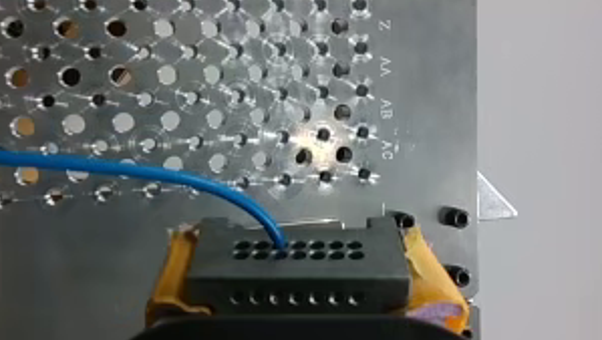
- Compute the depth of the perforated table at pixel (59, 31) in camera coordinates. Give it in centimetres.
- 25.0 cm
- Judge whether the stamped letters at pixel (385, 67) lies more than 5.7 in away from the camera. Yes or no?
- Yes
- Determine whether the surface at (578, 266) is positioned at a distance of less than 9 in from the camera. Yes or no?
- No
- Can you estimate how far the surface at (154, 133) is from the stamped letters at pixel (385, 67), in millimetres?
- 113 mm
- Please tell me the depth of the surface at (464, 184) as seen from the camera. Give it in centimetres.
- 30.9 cm
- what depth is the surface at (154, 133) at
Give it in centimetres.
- 26.3 cm
